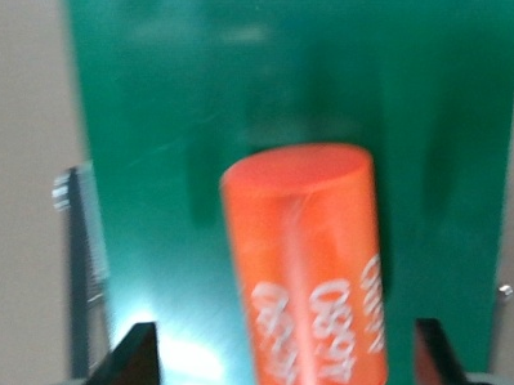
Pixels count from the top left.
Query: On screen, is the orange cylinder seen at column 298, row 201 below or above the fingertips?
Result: above
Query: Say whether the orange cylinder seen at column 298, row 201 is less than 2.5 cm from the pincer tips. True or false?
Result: false
